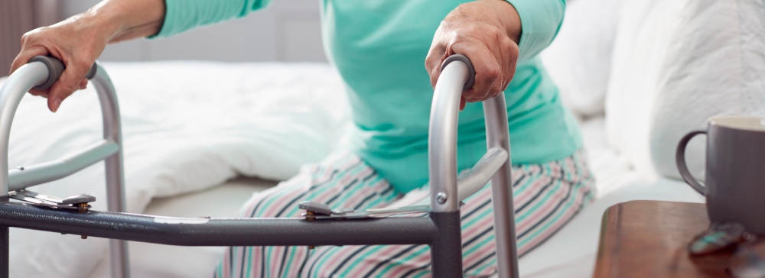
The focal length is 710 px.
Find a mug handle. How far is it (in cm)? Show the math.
Pixel: (682, 163)
Edges: (684, 136), (699, 193)
Span in the image = √((699 - 684)² + (193 - 136)²) = 59 px
Actual span ≈ 6.9 cm
Distance = focal length · actual span / span in the image = 710 · 6.9 / 59 = 83.0 cm
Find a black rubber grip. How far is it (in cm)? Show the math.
Pixel: (56, 70)
Edges: (27, 62), (95, 72)
Span in the image = √((95 - 27)² + (72 - 62)²) = 69 px
Actual span ≈ 9.2 cm
Distance = focal length · actual span / span in the image = 710 · 9.2 / 69 = 94.7 cm
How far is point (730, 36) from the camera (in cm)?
116.1
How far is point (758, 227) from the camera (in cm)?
69.0
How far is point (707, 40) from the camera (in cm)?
118.3
